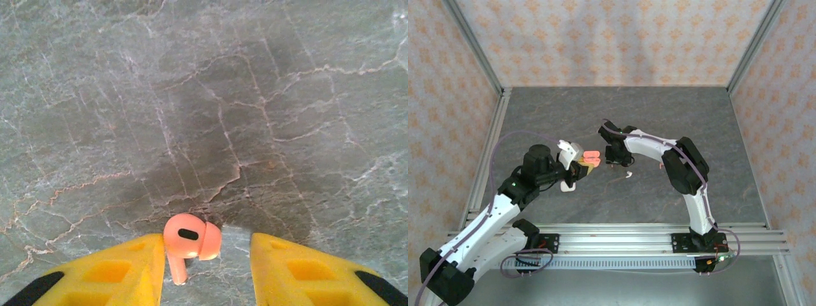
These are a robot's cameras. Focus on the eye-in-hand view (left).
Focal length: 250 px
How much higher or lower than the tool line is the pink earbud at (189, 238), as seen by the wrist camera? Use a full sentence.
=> In the gripper frame, the vertical correction needed to align with the pink earbud at (189, 238) is 0.3 centimetres up.
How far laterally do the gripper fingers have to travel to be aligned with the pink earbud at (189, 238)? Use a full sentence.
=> With respect to the gripper tips, the lateral displacement of the pink earbud at (189, 238) is 0.7 centimetres to the left.
